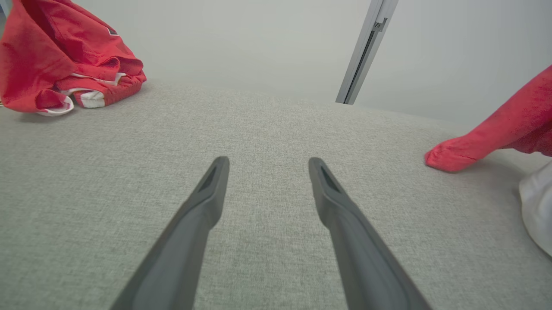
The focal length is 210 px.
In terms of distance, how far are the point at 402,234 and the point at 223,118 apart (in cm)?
23.2

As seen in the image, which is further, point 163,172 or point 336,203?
point 163,172

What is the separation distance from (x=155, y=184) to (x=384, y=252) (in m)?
0.179

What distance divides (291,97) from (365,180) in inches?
8.16

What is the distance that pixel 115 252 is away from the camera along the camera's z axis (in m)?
0.135

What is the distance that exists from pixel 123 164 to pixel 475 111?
3.275 feet

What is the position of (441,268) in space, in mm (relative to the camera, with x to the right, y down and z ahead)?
(129, 93, 157)

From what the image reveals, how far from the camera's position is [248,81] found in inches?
25.97

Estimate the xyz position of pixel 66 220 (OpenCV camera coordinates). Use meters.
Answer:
(-0.152, 0.052, 0.146)

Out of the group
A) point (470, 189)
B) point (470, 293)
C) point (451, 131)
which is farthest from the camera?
point (451, 131)

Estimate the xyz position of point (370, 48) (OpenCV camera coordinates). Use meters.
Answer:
(0.276, -0.296, 0.606)

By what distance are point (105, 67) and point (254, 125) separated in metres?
0.207

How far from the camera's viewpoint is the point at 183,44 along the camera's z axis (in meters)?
0.597

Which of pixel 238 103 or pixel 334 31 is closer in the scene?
pixel 238 103

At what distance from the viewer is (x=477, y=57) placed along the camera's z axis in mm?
603

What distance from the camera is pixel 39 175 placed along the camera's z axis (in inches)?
6.71

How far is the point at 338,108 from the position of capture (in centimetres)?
35.6

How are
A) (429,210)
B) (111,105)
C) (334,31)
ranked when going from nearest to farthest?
(429,210)
(111,105)
(334,31)

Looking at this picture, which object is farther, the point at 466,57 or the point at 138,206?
the point at 466,57

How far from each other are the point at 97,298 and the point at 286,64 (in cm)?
62.9

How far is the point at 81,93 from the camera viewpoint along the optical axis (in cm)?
24.7

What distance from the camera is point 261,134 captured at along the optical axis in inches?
10.12

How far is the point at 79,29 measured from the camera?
246 mm
